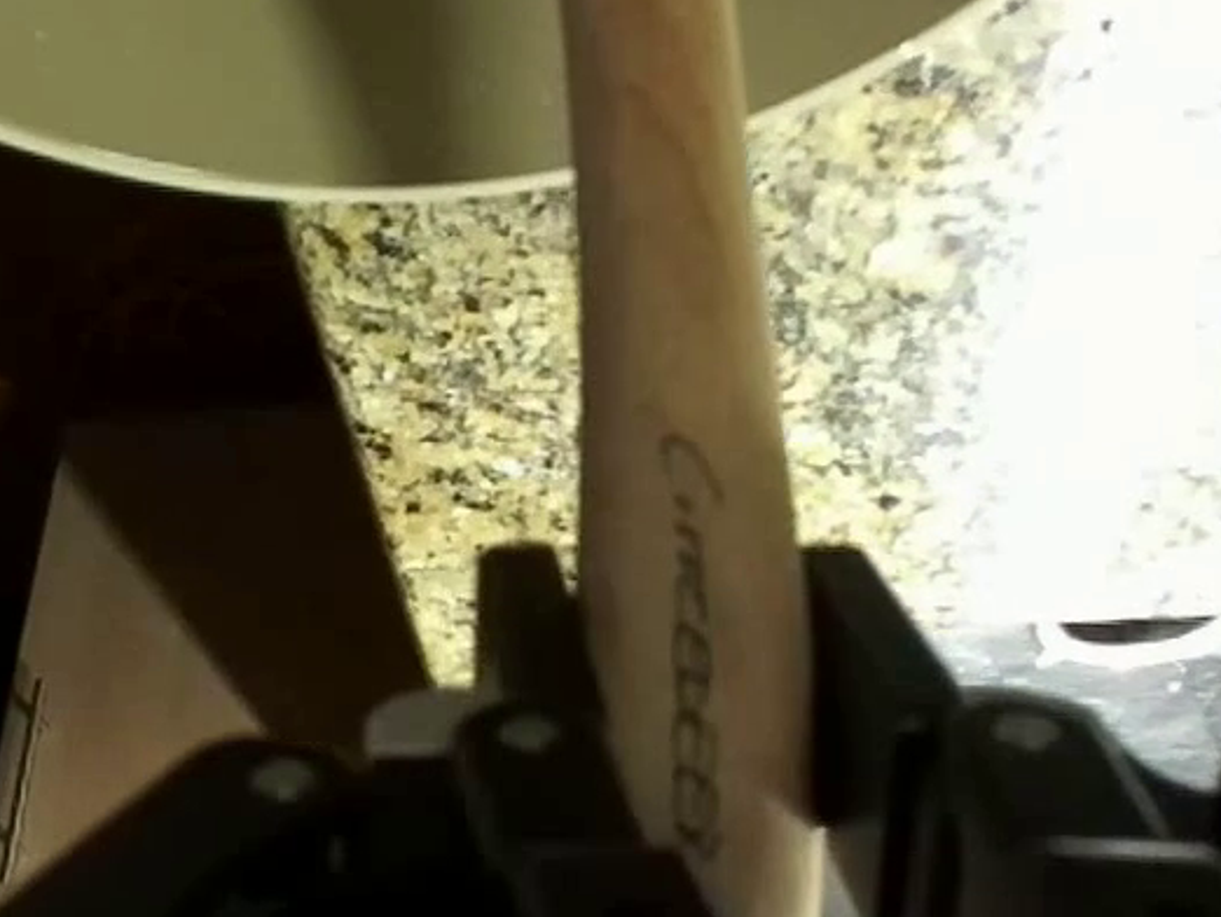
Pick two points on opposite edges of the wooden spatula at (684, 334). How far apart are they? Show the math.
Physical size ≈ 1.8 cm
Edge pixels: (580, 344), (769, 327)
Size in pixels = √((769 - 580)² + (344 - 327)²) = 190 px
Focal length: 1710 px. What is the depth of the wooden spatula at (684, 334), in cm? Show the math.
Depth = focal length × physical size / size in pixels = 1710 × 1.8 / 190 = 16.2 cm
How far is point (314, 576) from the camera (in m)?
1.705
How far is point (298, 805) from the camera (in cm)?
11.7
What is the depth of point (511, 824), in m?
0.117
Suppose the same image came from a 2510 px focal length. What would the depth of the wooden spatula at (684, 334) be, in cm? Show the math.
Depth = focal length × physical size / size in pixels = 2510 × 1.8 / 190 = 23.8 cm
